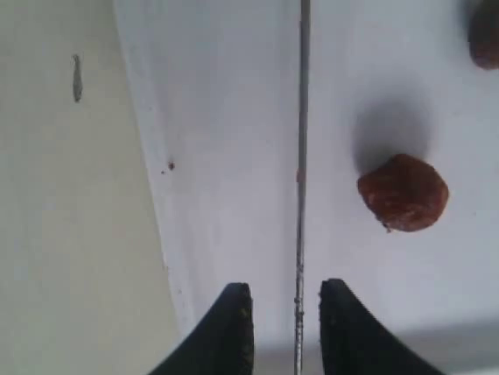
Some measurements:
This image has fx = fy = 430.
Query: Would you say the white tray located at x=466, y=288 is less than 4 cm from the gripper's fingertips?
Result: No.
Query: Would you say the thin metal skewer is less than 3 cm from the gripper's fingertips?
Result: No.
